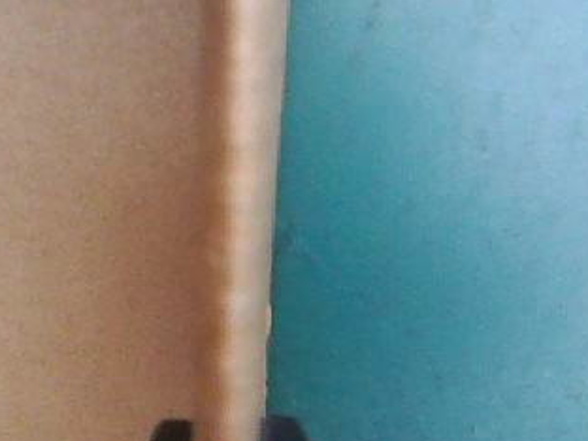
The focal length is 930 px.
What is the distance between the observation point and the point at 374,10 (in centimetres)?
16.6

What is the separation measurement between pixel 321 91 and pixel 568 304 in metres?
0.058

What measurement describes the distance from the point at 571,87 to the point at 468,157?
21mm

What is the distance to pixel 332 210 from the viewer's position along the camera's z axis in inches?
6.75

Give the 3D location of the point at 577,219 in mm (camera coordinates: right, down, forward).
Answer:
(50, 0, 169)

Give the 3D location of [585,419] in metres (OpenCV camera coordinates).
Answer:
(0.053, 0.036, 0.175)

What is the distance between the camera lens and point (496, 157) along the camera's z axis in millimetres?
169

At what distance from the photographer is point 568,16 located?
164 mm

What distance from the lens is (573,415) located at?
0.574 ft

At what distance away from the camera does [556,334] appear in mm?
173

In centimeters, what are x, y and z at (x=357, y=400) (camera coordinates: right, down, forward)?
(1.2, 3.4, 17.7)

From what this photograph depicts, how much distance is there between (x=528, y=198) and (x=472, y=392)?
3.7 centimetres

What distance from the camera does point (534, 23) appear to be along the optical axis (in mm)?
165

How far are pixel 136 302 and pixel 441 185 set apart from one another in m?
0.058

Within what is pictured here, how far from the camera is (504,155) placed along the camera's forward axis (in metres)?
0.168

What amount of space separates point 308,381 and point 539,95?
66mm

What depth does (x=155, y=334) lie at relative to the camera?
0.162 meters
